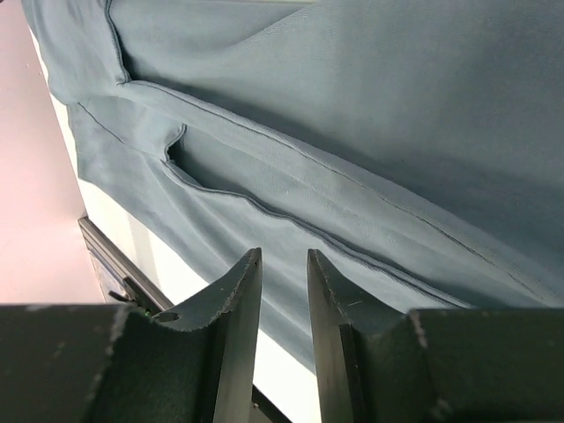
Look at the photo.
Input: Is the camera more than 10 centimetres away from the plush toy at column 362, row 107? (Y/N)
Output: This photo doesn't show any plush toy.
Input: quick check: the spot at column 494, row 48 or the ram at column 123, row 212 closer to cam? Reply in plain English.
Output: The camera can't see the ram from here.
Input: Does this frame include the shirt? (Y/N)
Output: Y
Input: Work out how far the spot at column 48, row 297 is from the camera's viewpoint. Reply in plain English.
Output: From the viewpoint of this photo, the spot at column 48, row 297 is 73.2 centimetres away.
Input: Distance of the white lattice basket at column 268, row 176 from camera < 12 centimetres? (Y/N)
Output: I can't answer that: there isn't a white lattice basket in the photo.
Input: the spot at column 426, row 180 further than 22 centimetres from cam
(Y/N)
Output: N
